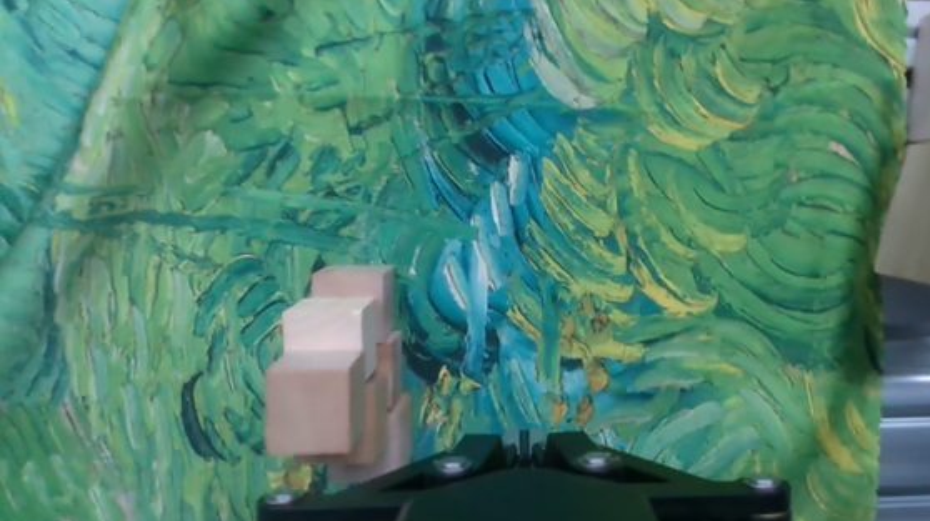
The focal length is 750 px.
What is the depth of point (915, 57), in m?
0.350
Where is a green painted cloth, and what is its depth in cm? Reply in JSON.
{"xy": [572, 125], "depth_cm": 34.7}
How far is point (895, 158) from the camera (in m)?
0.347
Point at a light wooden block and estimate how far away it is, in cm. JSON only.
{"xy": [317, 382], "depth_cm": 26.6}
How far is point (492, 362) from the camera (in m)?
0.354
